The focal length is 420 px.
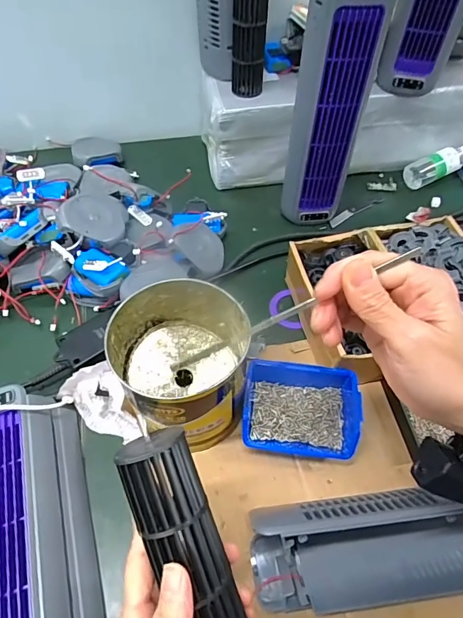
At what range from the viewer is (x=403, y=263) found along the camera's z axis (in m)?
0.25

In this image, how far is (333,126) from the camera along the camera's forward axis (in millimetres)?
493

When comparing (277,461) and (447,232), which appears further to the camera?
(447,232)

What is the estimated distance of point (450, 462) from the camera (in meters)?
0.28

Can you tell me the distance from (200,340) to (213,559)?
0.23 m

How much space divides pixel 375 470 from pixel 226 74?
547 mm

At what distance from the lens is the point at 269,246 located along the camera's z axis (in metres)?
0.59

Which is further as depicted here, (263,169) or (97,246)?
(263,169)

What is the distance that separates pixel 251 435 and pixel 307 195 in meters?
0.33

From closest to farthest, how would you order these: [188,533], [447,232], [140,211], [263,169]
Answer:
[188,533] < [447,232] < [140,211] < [263,169]

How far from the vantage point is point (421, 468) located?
292 millimetres

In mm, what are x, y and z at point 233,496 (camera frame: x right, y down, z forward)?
(2, 176, 394)

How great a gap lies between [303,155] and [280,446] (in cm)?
34.9

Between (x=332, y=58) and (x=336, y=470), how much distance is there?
418 mm

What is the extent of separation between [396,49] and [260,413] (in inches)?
19.85

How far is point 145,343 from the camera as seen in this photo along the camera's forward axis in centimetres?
41.8

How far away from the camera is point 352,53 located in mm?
433

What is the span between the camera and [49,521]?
1.141 ft

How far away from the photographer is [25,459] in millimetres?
369

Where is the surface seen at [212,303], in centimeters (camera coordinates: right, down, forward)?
(-1.9, -0.5, 40.9)

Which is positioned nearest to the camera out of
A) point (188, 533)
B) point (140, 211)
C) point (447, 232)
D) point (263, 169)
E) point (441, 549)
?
point (188, 533)

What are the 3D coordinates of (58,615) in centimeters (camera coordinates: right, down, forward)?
(-12.8, 22.8, 31.2)
